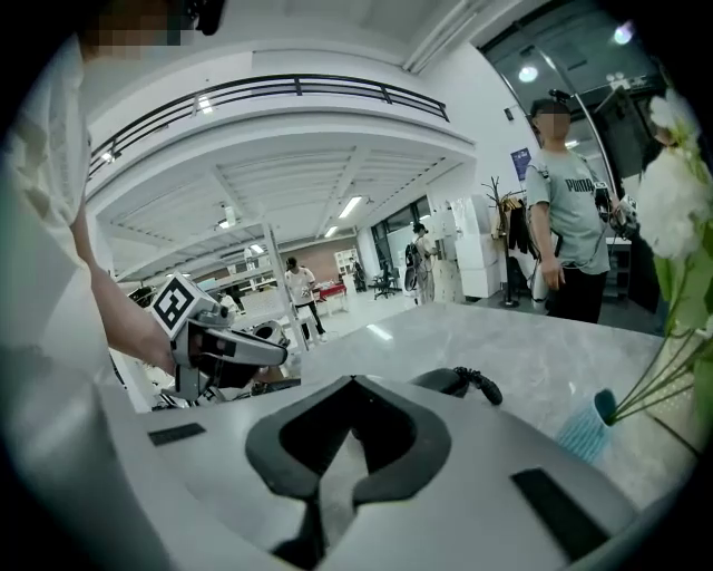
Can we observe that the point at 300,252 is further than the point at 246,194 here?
Yes

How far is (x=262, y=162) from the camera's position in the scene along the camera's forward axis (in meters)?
1.671

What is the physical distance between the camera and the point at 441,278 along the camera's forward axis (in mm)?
3091

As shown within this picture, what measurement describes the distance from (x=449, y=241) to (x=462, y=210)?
0.586m

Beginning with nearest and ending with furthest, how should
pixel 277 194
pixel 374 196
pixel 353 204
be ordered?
pixel 277 194, pixel 353 204, pixel 374 196

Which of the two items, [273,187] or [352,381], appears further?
[273,187]

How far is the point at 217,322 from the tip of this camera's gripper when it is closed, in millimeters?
201

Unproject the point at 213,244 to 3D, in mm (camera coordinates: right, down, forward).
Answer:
(-1412, -434, 1345)

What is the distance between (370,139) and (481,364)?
90.52 inches

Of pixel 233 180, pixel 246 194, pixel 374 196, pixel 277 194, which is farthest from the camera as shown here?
pixel 374 196

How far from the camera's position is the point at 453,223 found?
2.533m

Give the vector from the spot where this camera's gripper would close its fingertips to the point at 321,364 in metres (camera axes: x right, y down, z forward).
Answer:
(-0.096, 0.167, 0.358)

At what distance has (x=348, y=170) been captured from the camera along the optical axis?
2.326 metres

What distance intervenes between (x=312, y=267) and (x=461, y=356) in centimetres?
425.4

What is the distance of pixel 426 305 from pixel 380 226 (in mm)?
3894

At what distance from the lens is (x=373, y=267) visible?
4391 mm

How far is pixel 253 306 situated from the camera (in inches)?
52.22

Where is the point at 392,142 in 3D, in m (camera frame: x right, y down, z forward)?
(0.450, -1.824, 1.689)

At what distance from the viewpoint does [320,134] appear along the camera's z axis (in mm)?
1340

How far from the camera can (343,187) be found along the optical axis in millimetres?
2815

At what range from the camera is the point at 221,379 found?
6.44 inches

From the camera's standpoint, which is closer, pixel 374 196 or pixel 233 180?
pixel 233 180

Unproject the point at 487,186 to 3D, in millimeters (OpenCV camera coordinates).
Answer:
(2105, -1640, 2067)

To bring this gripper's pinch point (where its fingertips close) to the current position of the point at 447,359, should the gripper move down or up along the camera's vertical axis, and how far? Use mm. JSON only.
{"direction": "down", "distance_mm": 109}

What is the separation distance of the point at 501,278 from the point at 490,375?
9.911 feet

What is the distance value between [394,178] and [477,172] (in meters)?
1.568

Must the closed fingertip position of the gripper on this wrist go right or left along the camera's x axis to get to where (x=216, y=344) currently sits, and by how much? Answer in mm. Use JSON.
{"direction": "left", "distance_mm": 154}
